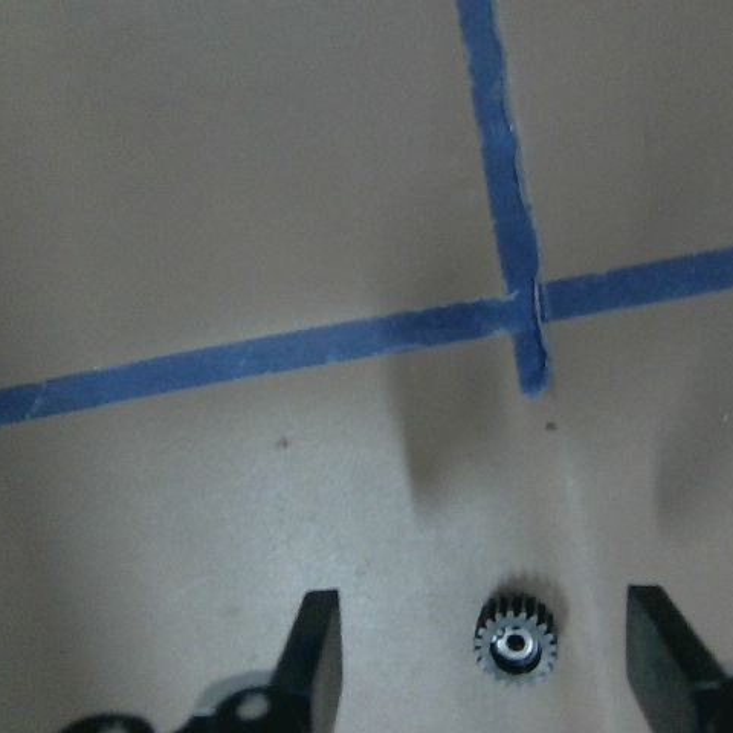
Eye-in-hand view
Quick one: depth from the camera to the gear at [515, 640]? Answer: I'd estimate 190 millimeters.
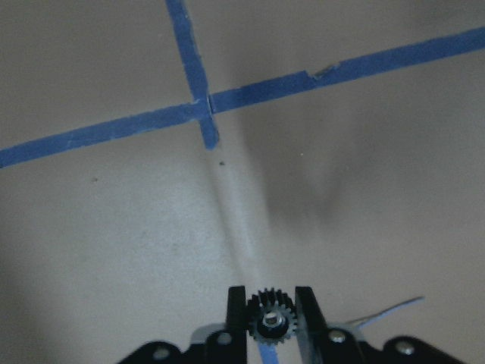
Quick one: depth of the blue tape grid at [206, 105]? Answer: I'd estimate 183 millimeters.
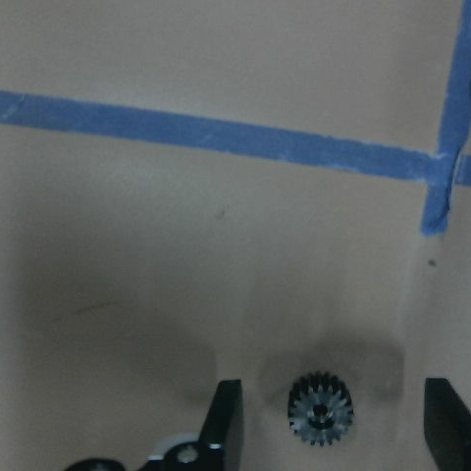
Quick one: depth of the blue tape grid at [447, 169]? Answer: I'd estimate 148 millimeters.
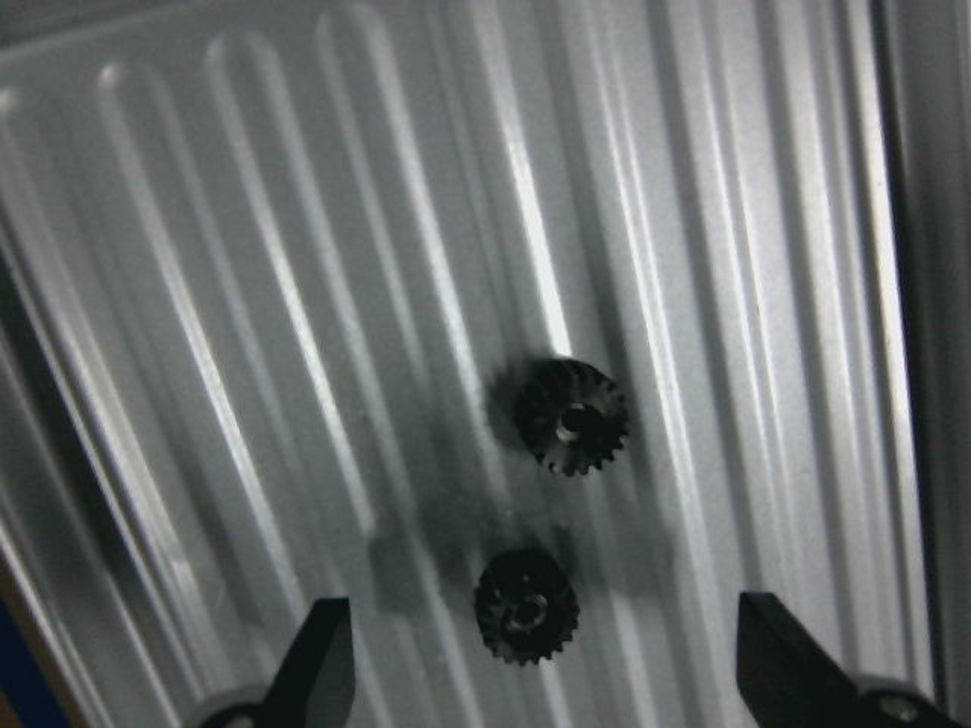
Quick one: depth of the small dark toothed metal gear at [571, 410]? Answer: I'd estimate 144 millimeters.
